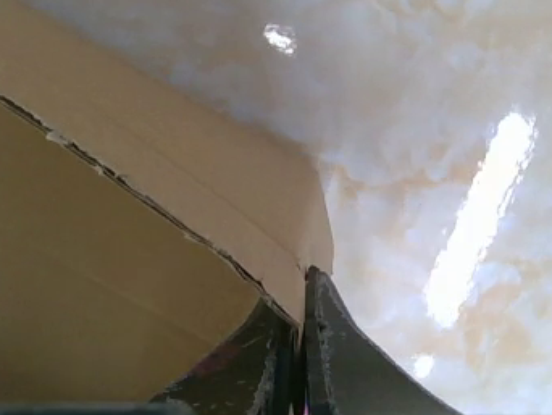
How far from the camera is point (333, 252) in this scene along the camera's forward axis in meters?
0.276

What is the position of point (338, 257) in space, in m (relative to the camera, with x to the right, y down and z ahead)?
(0.028, 0.022, 0.277)

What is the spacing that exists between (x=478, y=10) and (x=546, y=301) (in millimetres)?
128

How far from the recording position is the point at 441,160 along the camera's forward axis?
260 mm

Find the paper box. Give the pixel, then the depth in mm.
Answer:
[13,223], 247 mm

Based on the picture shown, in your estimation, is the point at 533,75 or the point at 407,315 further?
the point at 407,315

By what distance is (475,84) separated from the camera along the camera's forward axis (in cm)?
25.0

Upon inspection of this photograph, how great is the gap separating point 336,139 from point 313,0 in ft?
0.185

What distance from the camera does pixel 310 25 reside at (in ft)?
0.826

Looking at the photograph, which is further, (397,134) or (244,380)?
(397,134)

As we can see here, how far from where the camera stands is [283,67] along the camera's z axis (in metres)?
0.258

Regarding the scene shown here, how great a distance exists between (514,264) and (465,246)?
23mm

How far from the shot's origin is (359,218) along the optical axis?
27.1 cm

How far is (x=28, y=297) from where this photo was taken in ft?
0.764

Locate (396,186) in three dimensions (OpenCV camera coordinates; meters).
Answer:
(0.051, -0.009, 0.265)

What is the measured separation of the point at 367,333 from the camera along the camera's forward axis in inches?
11.20

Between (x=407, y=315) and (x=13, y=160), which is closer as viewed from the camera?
(x=13, y=160)

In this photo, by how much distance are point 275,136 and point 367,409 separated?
200 millimetres
